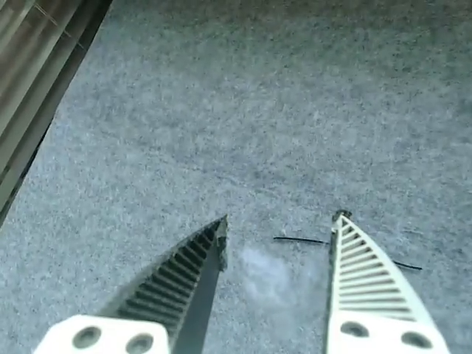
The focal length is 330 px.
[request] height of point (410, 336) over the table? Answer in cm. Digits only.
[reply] 19.3
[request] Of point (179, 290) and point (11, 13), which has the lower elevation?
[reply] point (11, 13)
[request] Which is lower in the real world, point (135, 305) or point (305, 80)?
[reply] point (305, 80)
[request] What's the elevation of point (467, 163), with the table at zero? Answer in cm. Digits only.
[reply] 0.0
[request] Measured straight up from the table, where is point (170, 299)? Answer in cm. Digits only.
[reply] 19.3
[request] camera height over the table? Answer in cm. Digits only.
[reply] 28.0
